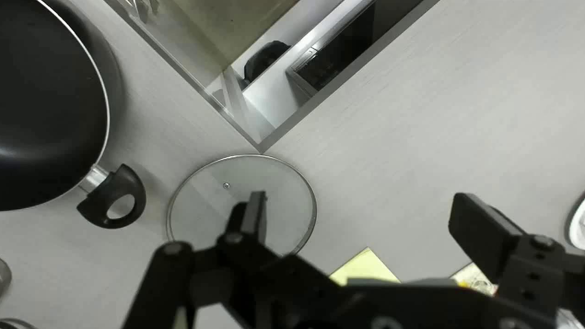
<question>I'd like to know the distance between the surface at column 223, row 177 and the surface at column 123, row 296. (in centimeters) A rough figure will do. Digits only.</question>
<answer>28</answer>
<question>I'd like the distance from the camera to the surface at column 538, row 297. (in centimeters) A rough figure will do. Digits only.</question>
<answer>8</answer>
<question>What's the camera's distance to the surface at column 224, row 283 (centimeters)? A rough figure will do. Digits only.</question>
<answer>11</answer>
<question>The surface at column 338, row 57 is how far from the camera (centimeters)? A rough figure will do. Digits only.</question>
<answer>80</answer>
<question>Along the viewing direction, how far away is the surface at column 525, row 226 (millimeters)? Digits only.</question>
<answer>718</answer>
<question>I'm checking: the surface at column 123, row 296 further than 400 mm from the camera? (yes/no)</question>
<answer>yes</answer>
